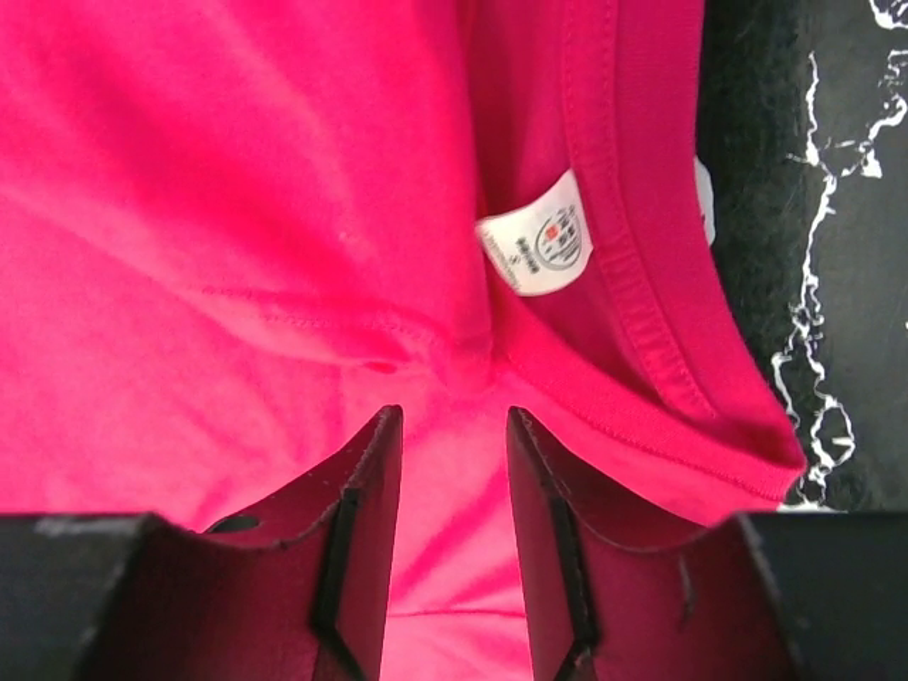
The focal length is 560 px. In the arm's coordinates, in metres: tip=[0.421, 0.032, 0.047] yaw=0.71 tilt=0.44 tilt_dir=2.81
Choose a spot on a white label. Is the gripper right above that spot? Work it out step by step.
White label: at (536, 244)
Going straight down, the gripper lands at: (469, 380)
Gap right in the picture ≈ 0.017 m
Gap up in the picture ≈ 0.043 m
Picture right, in the arm's axes = (cos(yaw), sin(yaw)) = (cos(0.71), sin(0.71)) = (0.758, 0.652)
Picture up, in the arm's axes = (-sin(yaw), cos(yaw)) = (-0.652, 0.758)
Move = gap right × picture right + gap up × picture up = 0.017 × (0.758, 0.652) + 0.043 × (-0.652, 0.758) = (-0.015, 0.044) m
Target = tip + move = (0.421, 0.032) + (-0.015, 0.044) = (0.406, 0.076) m
Distance to move = √((-0.015)² + 0.044²) = 0.046 m
Lined up (within 0.02 m)? 0.046 ≥ 0.02, so no
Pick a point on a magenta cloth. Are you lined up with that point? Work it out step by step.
Magenta cloth: at (247, 185)
Going straight down, the gripper lands at: (469, 380)
Gap right in the picture ≈ -0.068 m
Gap up in the picture ≈ 0.053 m
Picture right, in the arm's axes = (cos(yaw), sin(yaw)) = (cos(0.71), sin(0.71)) = (0.758, 0.652)
Picture up, in the arm's axes = (-sin(yaw), cos(yaw)) = (-0.652, 0.758)
Move = gap right × picture right + gap up × picture up = -0.068 × (0.758, 0.652) + 0.053 × (-0.652, 0.758) = (-0.086, -0.004) m
Target = tip + move = (0.421, 0.032) + (-0.086, -0.004) = (0.335, 0.028) m
Distance to move = √((-0.086)² + (-0.004)²) = 0.086 m
Lined up (within 0.02 m)? 0.086 ≥ 0.02, so no
